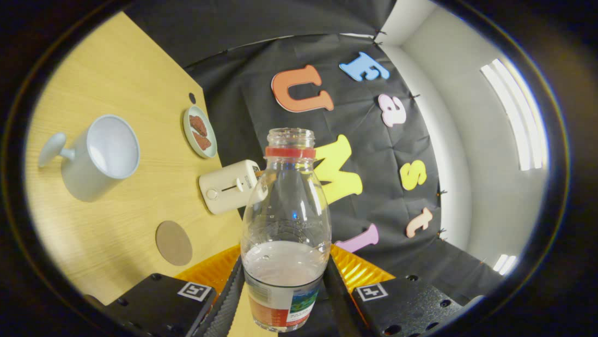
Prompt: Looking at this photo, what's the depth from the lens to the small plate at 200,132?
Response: Around 577 mm

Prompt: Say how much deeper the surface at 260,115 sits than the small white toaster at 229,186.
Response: Around 374 mm

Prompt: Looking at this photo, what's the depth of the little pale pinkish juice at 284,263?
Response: Around 89 mm

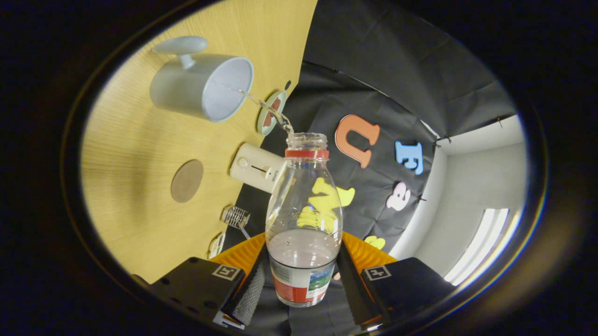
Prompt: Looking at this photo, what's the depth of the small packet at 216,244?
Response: Around 528 mm

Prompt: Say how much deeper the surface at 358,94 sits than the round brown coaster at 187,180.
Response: Around 624 mm

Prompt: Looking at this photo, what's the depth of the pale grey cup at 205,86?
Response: Around 91 mm

